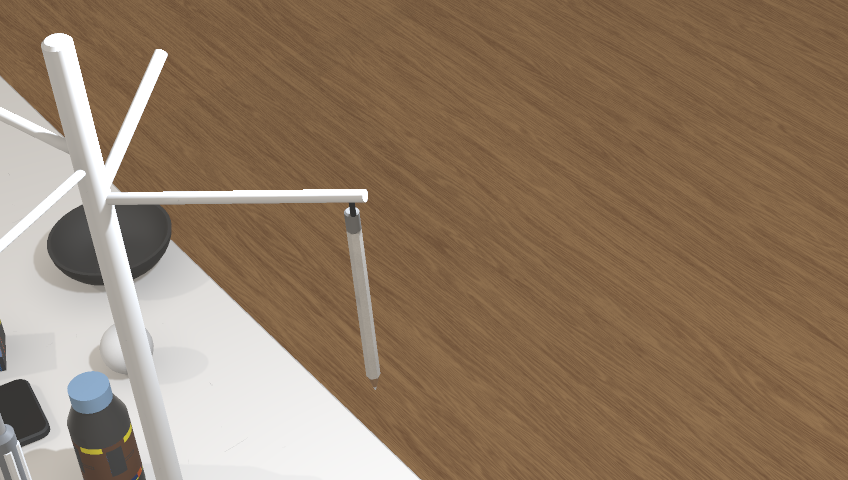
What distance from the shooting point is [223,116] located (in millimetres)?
2845

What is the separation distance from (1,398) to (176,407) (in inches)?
5.57

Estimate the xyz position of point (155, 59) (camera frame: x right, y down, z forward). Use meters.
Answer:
(-0.153, -0.103, 0.948)

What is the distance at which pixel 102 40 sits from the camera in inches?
120.58

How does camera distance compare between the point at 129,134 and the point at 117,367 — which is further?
the point at 117,367

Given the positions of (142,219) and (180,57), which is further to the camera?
(180,57)

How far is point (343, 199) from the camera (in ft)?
2.767

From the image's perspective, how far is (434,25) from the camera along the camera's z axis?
3.016 metres

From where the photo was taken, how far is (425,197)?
2631 millimetres

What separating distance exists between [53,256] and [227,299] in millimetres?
154

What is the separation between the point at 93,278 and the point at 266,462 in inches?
9.85

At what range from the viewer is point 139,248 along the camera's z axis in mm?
1460

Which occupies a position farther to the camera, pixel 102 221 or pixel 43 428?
pixel 43 428

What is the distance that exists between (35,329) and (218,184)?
4.314ft

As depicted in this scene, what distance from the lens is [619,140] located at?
8.881 ft

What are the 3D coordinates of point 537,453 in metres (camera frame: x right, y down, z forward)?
(0.150, 0.282, 2.194)

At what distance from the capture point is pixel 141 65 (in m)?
2.988

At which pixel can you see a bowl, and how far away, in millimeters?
[138, 236], 1470 millimeters
